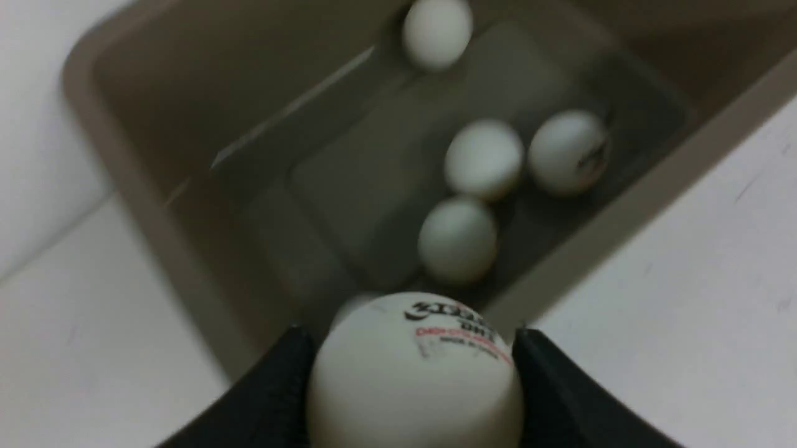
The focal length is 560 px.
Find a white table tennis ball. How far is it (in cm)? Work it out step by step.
Location: (413, 386)
Endpoints: (312, 370), (515, 370)
Apparent size = 515 - 312 = 203 px
Real size ~ 3.7 cm
Distance = focal length * real size / apparent size = 560 * 3.7 / 203 = 10.2 cm
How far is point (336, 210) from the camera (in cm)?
33.3
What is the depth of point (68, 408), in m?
0.30
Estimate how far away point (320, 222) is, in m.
0.33
